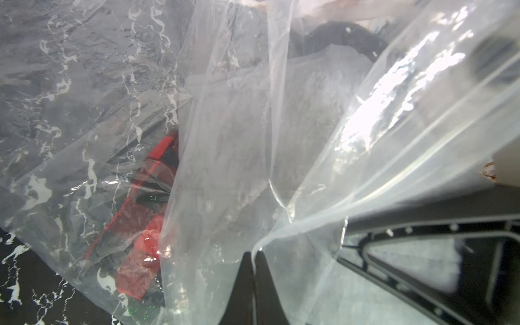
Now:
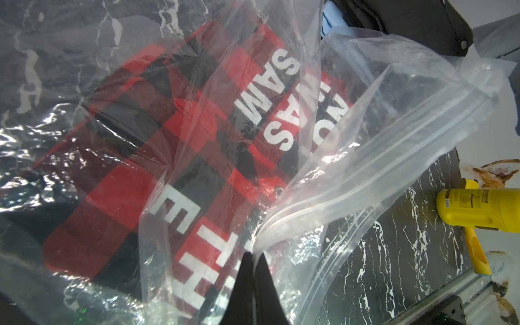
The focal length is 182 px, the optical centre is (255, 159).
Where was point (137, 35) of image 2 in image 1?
[151, 132]
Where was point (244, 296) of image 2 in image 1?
on the gripper
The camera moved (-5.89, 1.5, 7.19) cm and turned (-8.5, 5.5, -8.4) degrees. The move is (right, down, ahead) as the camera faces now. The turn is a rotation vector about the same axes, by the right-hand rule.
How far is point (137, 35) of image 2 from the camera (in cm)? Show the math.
Same point in image 1: (151, 132)
Lens distortion: small, but non-square pixels can throw off triangulation
Depth by eye ≈ 18.7 cm
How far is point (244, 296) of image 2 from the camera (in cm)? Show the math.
Same point in image 1: it moves with the camera, so can't triangulate
Depth by eye ≈ 6.7 cm
